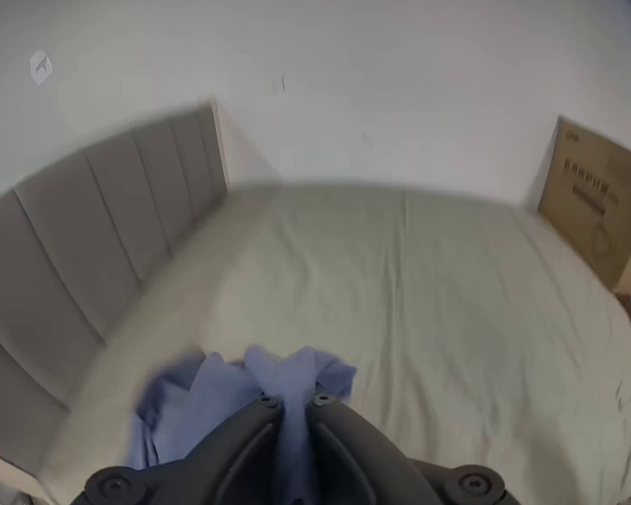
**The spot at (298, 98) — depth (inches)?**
34 in

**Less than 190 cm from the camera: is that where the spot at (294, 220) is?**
yes

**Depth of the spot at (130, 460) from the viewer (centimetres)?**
21 cm

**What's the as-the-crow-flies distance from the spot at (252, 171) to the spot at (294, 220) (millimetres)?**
371 mm

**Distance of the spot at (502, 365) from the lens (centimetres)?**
35 cm

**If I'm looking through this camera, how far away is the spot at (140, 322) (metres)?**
0.46 m

